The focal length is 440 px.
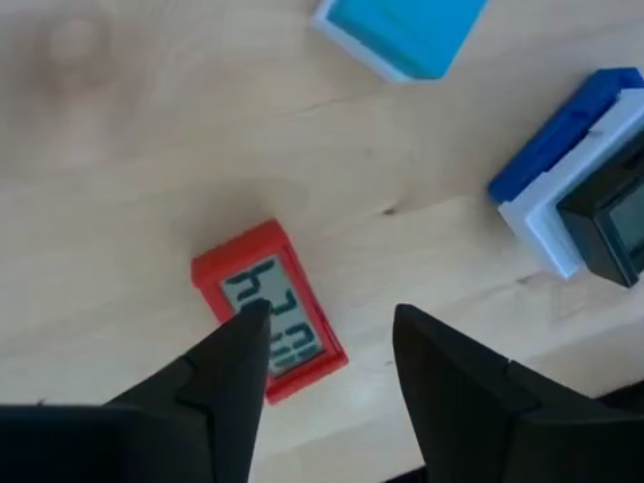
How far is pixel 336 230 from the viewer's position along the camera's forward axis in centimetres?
16.8

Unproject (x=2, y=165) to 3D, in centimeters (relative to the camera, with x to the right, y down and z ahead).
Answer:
(-9.9, -2.4, 12.7)

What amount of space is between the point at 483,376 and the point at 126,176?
0.397 ft

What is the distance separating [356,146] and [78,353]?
5.02 inches

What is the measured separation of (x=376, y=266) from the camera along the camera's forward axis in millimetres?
179

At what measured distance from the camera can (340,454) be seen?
20.9 cm

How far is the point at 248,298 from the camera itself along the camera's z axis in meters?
0.15

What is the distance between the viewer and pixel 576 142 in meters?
0.17

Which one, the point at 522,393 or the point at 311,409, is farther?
the point at 311,409

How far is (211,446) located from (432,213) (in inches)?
5.50

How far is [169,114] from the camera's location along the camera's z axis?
0.14 m

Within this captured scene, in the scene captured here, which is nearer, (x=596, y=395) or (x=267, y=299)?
(x=267, y=299)

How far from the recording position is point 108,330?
0.15 meters

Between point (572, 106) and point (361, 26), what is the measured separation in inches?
3.99

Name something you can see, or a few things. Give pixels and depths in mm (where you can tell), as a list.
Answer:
- bare tabletop (19,176): 129 mm
- teal block (400,31): 118 mm
- grey display (269,315)

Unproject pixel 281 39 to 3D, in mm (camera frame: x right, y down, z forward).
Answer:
(-13, -65, 139)

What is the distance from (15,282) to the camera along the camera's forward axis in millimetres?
139
